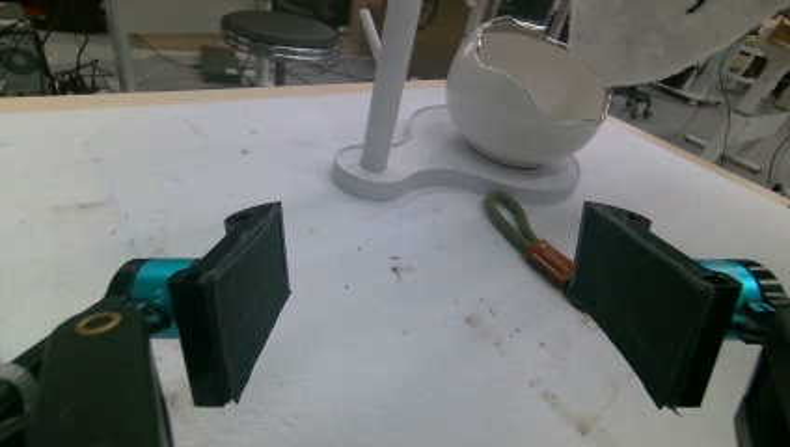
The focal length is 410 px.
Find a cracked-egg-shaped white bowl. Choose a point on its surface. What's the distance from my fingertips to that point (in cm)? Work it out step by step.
Where the fingertips would meet: at (429, 250), depth ≈ 11.4 cm
Cracked-egg-shaped white bowl: at (528, 101), depth ≈ 29.4 cm
Forward = object depth − fingertip depth = 29.4 − 11.4 = 18.0 cm
Right of the fingertips ≈ 8.7 cm
Down from the fingertips ≈ -9.6 cm
Distance = √(forward² + right² + down²) = √(18.0² + 8.7² + (-9.6)²) = 22.2 cm
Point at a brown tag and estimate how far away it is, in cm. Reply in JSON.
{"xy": [544, 256], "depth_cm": 26.1}
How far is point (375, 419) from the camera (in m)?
0.16
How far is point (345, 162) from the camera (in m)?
0.30
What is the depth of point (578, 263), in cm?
10.5
